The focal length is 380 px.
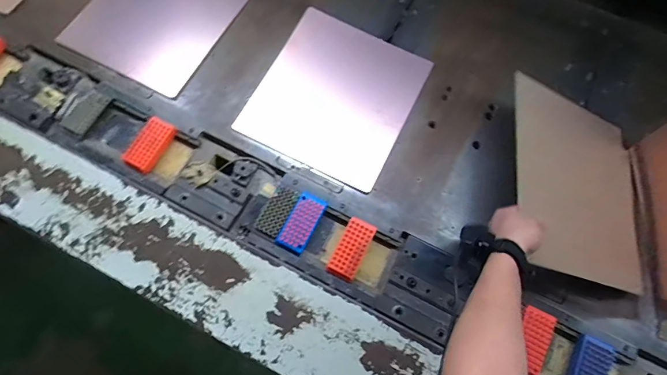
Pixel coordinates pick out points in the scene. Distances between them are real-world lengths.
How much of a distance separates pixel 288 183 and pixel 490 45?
61.4 cm

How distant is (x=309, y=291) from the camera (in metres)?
0.664

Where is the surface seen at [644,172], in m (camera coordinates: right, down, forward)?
(0.570, -0.027, 0.693)

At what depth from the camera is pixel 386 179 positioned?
785 millimetres

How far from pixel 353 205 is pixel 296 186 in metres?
0.125

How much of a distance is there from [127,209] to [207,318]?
254 mm

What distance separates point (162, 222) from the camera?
0.697 meters

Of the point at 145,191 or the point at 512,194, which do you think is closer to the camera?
the point at 145,191

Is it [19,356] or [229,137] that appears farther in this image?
[19,356]

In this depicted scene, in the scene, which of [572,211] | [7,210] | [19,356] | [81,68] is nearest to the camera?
[7,210]

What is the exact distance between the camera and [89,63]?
0.879 m

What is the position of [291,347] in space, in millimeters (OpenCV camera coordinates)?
(-71, 270, 637)

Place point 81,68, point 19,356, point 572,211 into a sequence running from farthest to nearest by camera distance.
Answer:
1. point 19,356
2. point 81,68
3. point 572,211

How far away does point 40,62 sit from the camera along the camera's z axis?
0.896 m

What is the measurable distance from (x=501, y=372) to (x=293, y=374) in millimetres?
346

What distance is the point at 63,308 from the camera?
1.433 meters

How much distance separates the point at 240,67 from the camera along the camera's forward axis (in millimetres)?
891

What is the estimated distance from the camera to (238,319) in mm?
651

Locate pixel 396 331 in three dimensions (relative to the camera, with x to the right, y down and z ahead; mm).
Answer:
(107, 246, 646)

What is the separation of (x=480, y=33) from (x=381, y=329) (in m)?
0.721

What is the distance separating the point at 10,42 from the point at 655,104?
1.478m

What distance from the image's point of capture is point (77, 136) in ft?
2.662

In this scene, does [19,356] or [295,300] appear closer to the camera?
[295,300]
